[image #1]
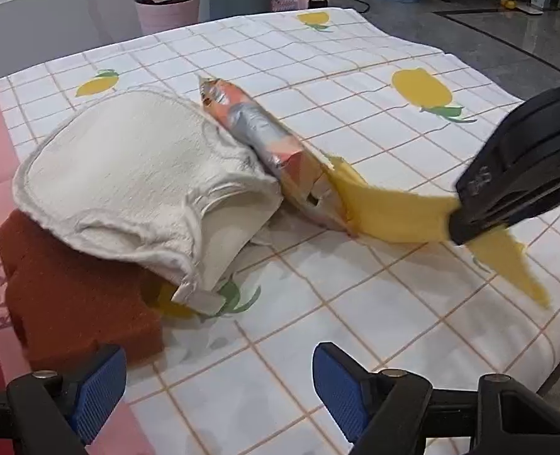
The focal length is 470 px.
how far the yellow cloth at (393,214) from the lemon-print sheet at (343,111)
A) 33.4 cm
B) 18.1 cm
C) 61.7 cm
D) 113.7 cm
B
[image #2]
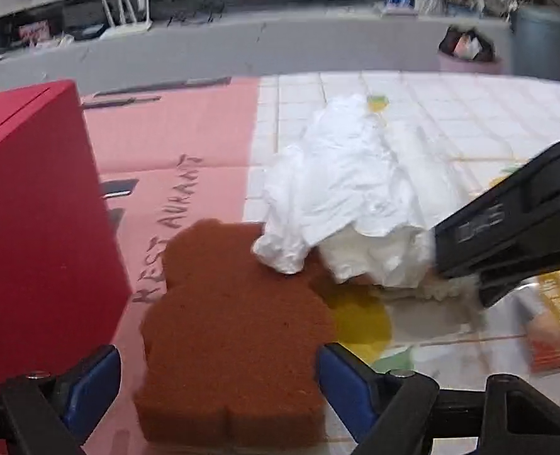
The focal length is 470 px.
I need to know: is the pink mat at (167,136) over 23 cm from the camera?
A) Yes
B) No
A
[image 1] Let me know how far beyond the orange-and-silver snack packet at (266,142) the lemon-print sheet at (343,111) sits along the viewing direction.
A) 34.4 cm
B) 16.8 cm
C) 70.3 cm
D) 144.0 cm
B
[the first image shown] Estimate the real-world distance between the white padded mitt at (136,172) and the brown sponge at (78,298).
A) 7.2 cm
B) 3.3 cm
A
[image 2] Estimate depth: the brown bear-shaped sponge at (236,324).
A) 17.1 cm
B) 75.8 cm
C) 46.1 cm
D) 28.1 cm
A
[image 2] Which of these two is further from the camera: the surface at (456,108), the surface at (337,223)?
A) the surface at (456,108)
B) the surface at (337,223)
A
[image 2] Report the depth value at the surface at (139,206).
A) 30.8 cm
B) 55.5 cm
A
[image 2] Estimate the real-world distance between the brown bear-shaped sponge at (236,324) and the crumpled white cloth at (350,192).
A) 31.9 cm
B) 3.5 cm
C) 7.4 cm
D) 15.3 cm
C
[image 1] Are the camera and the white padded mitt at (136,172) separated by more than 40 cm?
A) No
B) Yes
A
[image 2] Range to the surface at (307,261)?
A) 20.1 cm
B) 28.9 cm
A
